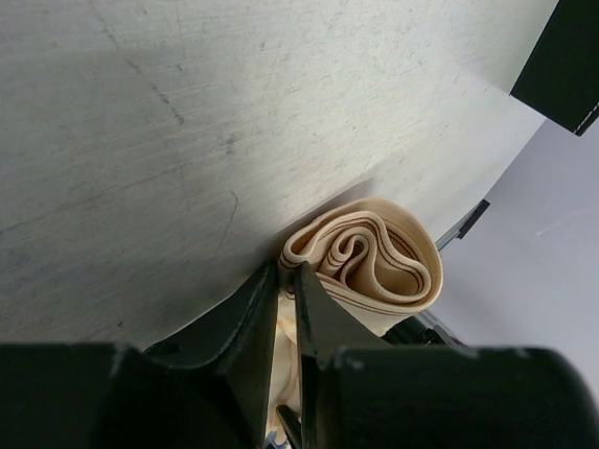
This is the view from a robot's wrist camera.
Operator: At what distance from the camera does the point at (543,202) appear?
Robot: about 0.650 meters
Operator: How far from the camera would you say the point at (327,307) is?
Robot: about 0.098 meters
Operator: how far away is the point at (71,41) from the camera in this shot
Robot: about 0.049 meters
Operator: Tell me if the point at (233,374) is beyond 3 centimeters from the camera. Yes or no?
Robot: yes
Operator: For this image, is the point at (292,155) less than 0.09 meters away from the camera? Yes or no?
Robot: no
